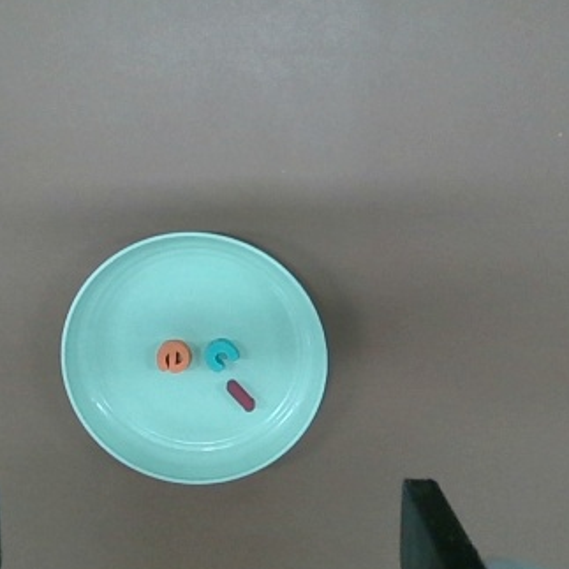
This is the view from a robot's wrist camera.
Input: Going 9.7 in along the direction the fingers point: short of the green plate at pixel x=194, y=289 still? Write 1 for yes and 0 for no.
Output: 1
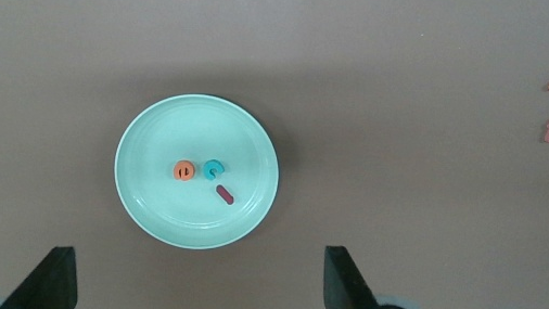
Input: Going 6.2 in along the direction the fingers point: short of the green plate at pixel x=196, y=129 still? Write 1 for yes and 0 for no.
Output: 1
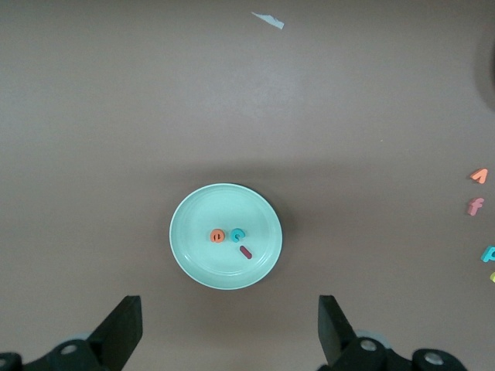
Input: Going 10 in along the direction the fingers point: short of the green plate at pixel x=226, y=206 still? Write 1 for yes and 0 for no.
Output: 1
